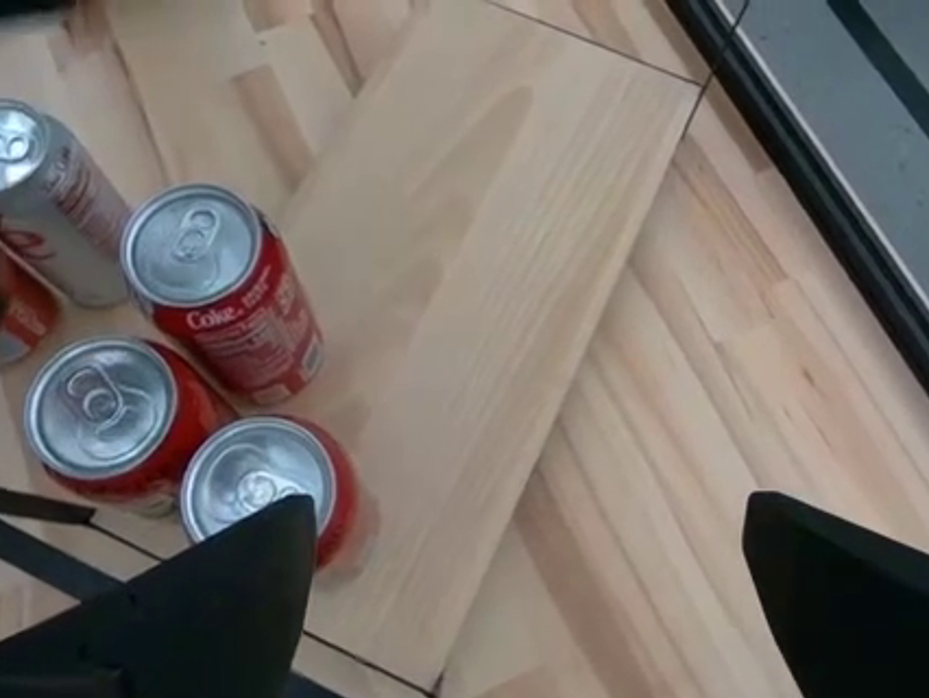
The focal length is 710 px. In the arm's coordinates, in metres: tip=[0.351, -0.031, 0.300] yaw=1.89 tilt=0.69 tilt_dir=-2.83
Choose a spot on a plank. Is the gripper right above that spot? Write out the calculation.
Plank: pixel (465, 214)
Spot straight below the gripper: (487, 609)
Offset right in the image ≈ -0.015 m
Offset up in the image ≈ 0.225 m
Image right, in the arm's axes = (cos(yaw), sin(yaw)) = (cos(1.89), sin(1.89)) = (-0.314, 0.949)
Image up, in the arm's axes = (-sin(yaw), cos(yaw)) = (-0.949, -0.314)
Move = offset right × image right + offset up × image up = -0.015 × (-0.314, 0.949) + 0.225 × (-0.949, -0.314) = (-0.209, -0.085) m
Goal = tip + move = (0.351, -0.031) + (-0.209, -0.085) = (0.142, -0.116) m
Distance to move = √((-0.209)² + (-0.085)²) = 0.226 m
Lined up (within 0.02 m)? 0.226 ≥ 0.02, so no
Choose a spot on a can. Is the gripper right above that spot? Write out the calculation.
Can: pixel (219, 293)
Spot straight below the gripper: (487, 609)
Offset right in the image ≈ -0.109 m
Offset up in the image ≈ 0.109 m
Image right, in the arm's axes = (cos(yaw), sin(yaw)) = (cos(1.89), sin(1.89)) = (-0.314, 0.949)
Image up, in the arm's axes = (-sin(yaw), cos(yaw)) = (-0.949, -0.314)
Move = offset right × image right + offset up × image up = -0.109 × (-0.314, 0.949) + 0.109 × (-0.949, -0.314) = (-0.069, -0.138) m
Goal = tip + move = (0.351, -0.031) + (-0.069, -0.138) = (0.282, -0.169) m
Distance to move = √((-0.069)² + (-0.138)²) = 0.154 m
Lined up (within 0.02 m)? 0.154 ≥ 0.02, so no
